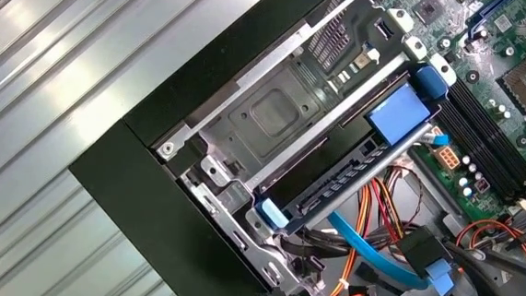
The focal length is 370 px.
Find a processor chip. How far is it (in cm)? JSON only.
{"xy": [428, 8], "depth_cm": 32.2}
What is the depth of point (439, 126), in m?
0.33
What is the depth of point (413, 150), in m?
0.33
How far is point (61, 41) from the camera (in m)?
0.34
